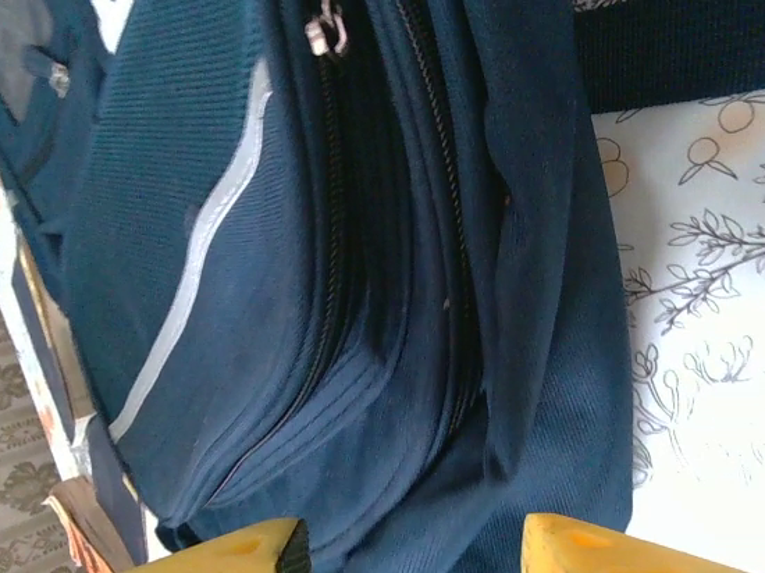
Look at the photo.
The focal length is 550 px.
Q: Measured from the gripper's fingertips, which is closer: the bag @ x=337, y=271 or the strap @ x=648, y=52?
A: bag
Q: With the zip @ x=327, y=35 held still, would the gripper need to move right to line up with it? Reply YES or NO.
A: NO
Q: Which is it in the photo: is the bag @ x=337, y=271 up or down from the zip @ x=327, y=35?
A: down
